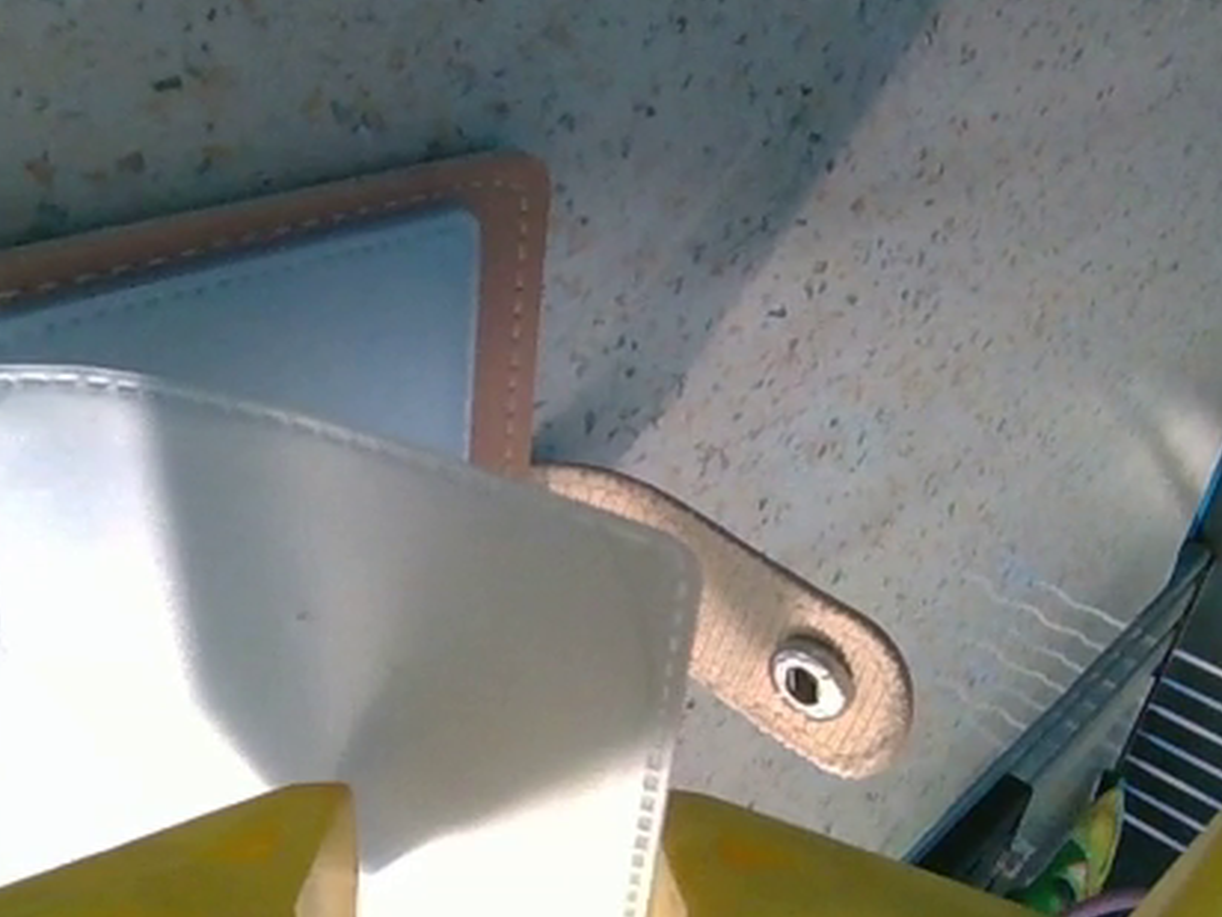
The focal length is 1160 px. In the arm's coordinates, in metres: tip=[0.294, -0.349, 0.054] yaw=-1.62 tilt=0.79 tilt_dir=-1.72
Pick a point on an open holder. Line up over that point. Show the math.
Open holder: pixel (505, 307)
Spot straight below the gripper: (490, 847)
Error right in the image ≈ 0.040 m
Error up in the image ≈ 0.021 m
Image right, in the arm's axes = (cos(yaw), sin(yaw)) = (cos(-1.62), sin(-1.62)) = (-0.049, -0.999)
Image up, in the arm's axes = (-sin(yaw), cos(yaw)) = (0.999, -0.049)
Move = error right · image right + error up · image up = 0.040 · (-0.049, -0.999) + 0.021 · (0.999, -0.049) = (0.019, -0.041) m
Target = tip + move = (0.294, -0.349) + (0.019, -0.041) = (0.313, -0.390) m
Length of the move = √(0.019² + (-0.041)²) = 0.045 m
Lined up already (within 0.02 m)? 0.045 ≥ 0.02, so no
